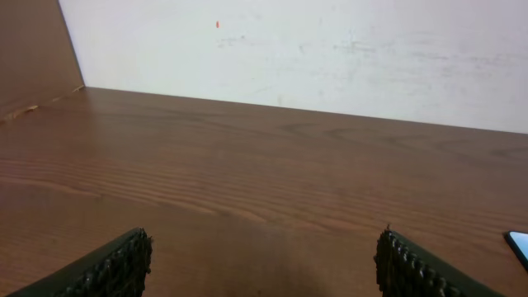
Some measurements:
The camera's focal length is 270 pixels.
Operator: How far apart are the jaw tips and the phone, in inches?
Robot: My estimate: 14.3 inches.
